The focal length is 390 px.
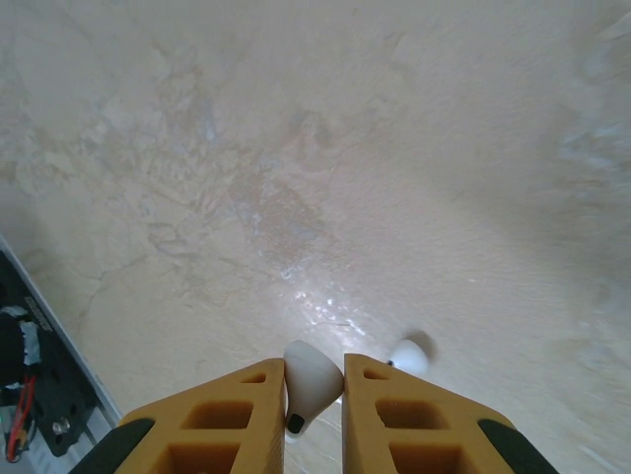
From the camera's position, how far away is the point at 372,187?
0.633 feet

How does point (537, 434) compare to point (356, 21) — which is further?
point (356, 21)

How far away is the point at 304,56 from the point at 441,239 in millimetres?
123

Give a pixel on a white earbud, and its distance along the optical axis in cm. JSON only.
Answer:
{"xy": [312, 380], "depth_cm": 8.5}

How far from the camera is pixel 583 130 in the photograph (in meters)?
0.15

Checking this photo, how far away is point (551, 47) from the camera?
0.16 m

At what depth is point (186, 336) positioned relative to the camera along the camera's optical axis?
255mm

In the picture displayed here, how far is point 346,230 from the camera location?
20.0 centimetres

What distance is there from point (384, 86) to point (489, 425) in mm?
164

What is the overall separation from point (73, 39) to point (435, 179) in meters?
0.32

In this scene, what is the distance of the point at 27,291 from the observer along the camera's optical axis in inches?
13.85

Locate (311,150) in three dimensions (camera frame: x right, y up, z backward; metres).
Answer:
(-0.001, 0.045, -0.210)

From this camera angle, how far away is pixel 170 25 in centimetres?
26.4

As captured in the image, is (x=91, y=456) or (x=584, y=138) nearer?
(x=91, y=456)

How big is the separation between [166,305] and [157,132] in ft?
0.39

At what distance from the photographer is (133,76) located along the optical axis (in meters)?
0.28

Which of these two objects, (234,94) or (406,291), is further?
(234,94)

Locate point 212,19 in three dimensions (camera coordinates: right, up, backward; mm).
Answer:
(-64, 136, -245)
